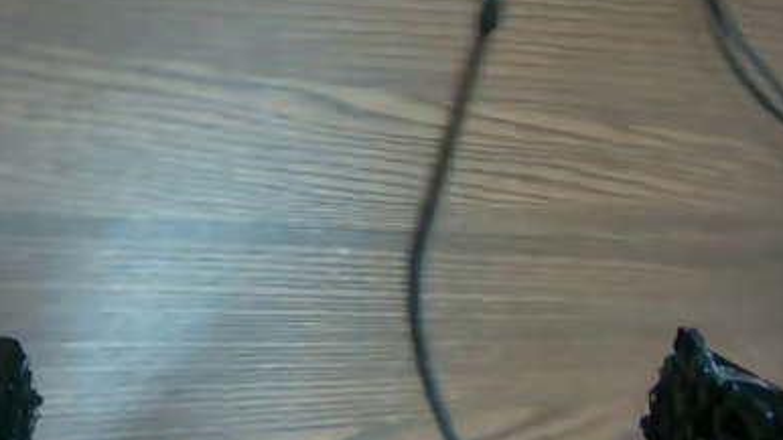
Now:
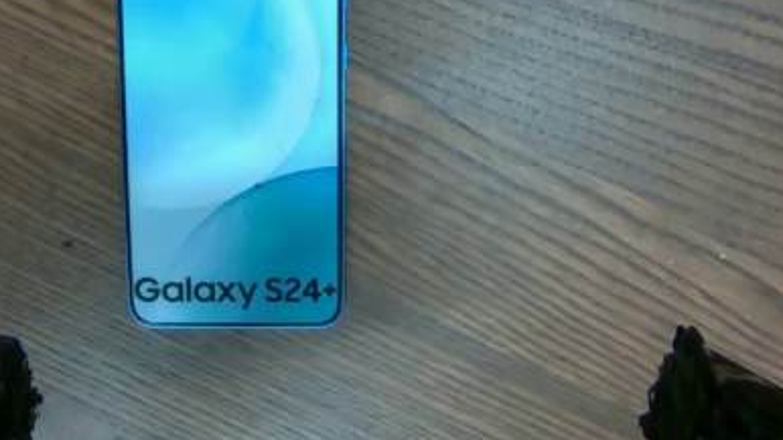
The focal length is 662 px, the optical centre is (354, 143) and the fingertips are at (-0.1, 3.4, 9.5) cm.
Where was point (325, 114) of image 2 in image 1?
out of view
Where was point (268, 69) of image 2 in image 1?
out of view
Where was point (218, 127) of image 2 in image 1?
out of view
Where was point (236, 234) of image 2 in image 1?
out of view
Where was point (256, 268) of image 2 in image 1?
out of view
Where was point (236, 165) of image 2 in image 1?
out of view
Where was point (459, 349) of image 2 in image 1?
[115, 232]
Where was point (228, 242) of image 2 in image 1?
out of view
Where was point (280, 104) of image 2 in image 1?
out of view
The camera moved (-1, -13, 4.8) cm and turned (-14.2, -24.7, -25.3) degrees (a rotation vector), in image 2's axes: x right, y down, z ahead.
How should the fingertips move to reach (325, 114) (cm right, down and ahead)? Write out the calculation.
In image 1: out of view, so can't triangulate
Estimated depth ≈ 22.4 cm
Right of the camera = (x - centre x) * depth / focal length = (325 - 354) * 22.4 / 662 = -1.0 cm
Down from the camera = (y - centre y) * depth / focal length = (114 - 143) * 22.4 / 662 = -1.0 cm
From the fingertips = (right, down, depth) - fingertips = (-1.0, -1.0, 22.4) - (-0.1, 3.4, 9.5) = (-0.9, -4.4, 12.9) cm
Would closing now pinch that exact spot? no
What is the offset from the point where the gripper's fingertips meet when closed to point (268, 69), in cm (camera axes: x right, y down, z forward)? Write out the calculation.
In image 1: out of view, so can't triangulate
Estimated depth ≈ 22.2 cm
Right of the camera = (x - centre x) * depth / focal length = (268 - 354) * 22.2 / 662 = -2.9 cm
Down from the camera = (y - centre y) * depth / focal length = (69 - 143) * 22.2 / 662 = -2.5 cm
From the fingertips = (right, down, depth) - fingertips = (-2.9, -2.5, 22.2) - (-0.1, 3.4, 9.5) = (-2.8, -5.9, 12.7) cm
Would closing now pinch that exact spot? no
